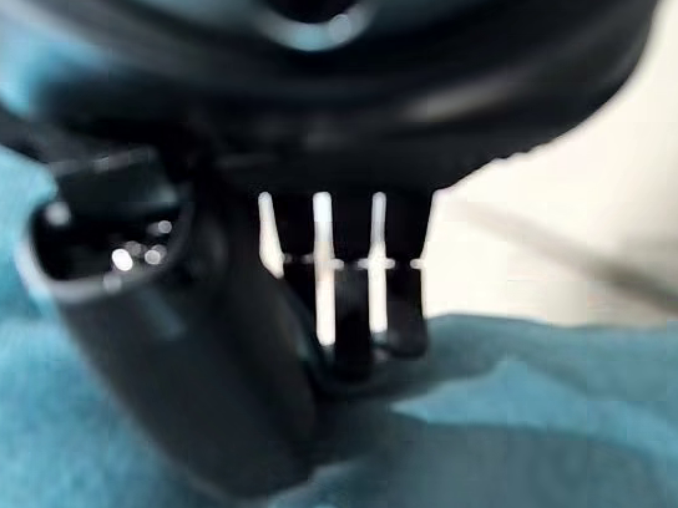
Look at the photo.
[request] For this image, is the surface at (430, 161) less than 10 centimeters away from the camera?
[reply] yep
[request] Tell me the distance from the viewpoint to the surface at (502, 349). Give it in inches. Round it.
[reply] 5 inches
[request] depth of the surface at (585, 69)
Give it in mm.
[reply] 52 millimeters
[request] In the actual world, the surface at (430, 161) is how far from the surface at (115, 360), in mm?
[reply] 63 millimeters
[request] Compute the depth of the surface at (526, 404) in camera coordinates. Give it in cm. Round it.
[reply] 11 centimeters
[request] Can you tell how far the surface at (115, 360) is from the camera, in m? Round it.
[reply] 0.06 meters
